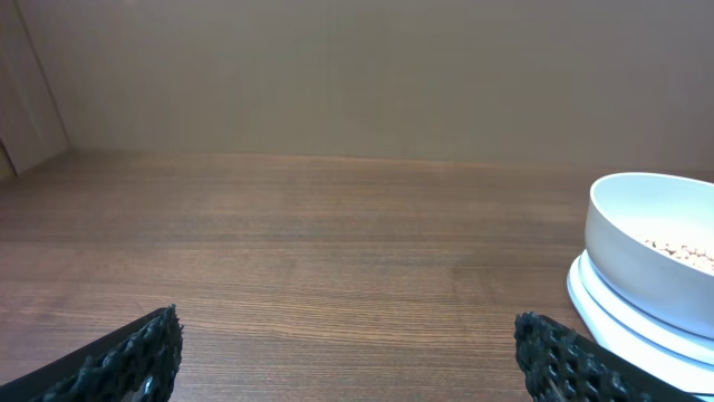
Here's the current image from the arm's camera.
* **the bowl located at (653, 206) horizontal side vs hand:** right
* **EE vertical move in image to aim at the scale located at (671, 352):** down
* **L/R offset from the gripper to the scale located at (671, 352) (inches; positive means left):** -9
* **the bowl located at (653, 206) along-axis offset from the gripper tips (inches):** 9
* **the scale located at (671, 352) approach depth from fingertips (inches):** 5
